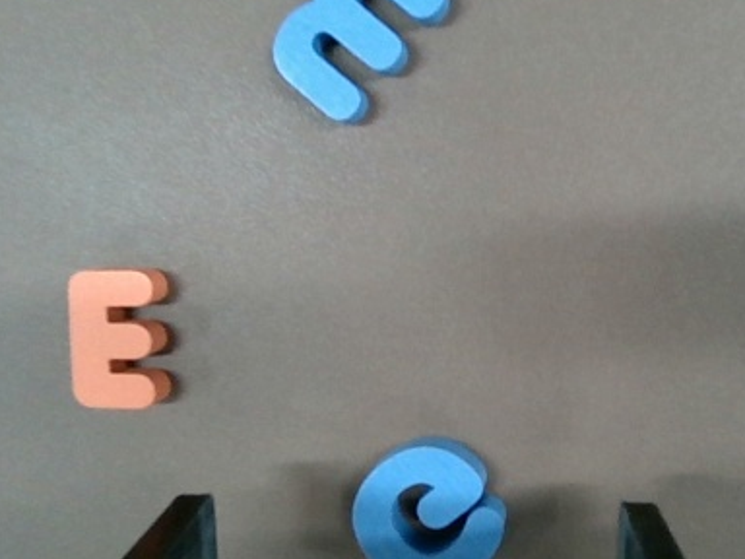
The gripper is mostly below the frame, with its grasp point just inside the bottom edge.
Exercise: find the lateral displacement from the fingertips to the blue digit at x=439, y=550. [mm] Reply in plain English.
Estimate: 5 mm to the right.
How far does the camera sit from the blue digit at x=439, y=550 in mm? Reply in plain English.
Depth: 164 mm.
